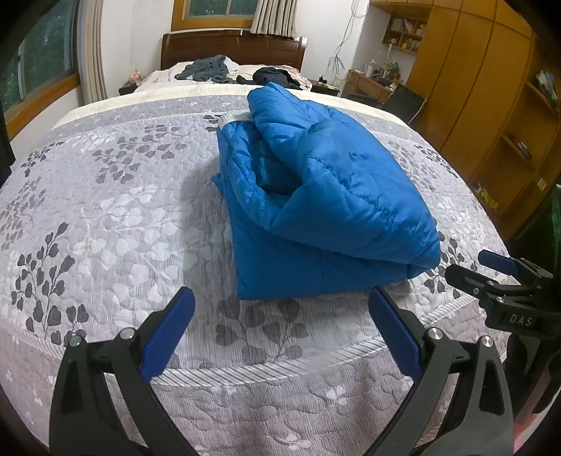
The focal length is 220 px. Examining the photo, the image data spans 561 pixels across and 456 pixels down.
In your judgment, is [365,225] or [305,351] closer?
[365,225]

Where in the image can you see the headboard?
(231,46)

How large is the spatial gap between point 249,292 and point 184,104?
521 millimetres

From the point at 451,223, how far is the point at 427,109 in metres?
1.694

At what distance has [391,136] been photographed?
0.636 meters

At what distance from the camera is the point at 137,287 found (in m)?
0.202

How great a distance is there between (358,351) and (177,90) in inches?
31.77

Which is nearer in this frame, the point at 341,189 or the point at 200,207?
the point at 341,189

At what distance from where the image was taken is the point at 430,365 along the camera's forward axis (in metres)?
0.050

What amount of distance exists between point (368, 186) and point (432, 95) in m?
2.047

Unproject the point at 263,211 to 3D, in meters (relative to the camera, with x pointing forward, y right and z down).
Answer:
(0.153, -0.014, -0.014)

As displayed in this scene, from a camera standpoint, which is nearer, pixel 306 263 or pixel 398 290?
pixel 306 263

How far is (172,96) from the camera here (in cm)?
48.4

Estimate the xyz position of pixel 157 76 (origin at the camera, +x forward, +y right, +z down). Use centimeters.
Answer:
(158.1, -136.9, -168.9)

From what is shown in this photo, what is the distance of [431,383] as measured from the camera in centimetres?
4.2

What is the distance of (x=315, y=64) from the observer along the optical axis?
2262 millimetres

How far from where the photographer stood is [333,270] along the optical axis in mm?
211

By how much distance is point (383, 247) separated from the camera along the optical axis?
0.585 feet
